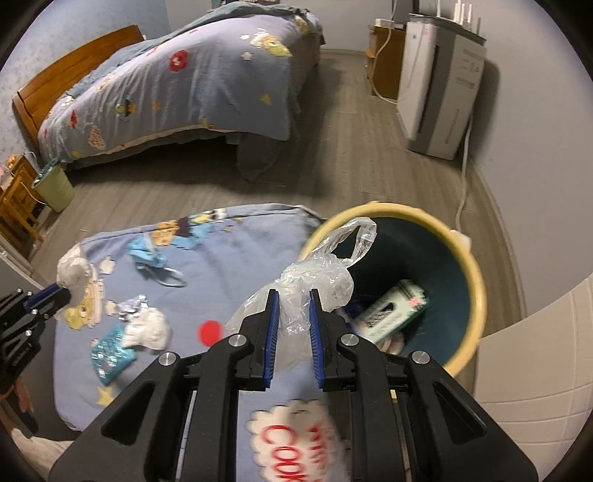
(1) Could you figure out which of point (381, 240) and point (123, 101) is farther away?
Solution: point (123, 101)
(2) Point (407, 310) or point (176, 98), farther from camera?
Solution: point (176, 98)
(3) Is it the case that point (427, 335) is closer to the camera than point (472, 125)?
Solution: yes
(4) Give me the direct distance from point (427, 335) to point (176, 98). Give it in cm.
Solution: 90.6 centimetres
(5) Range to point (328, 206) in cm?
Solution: 67.3 centimetres
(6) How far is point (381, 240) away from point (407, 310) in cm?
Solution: 14.1 centimetres
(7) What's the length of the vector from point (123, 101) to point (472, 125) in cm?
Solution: 141.6 centimetres
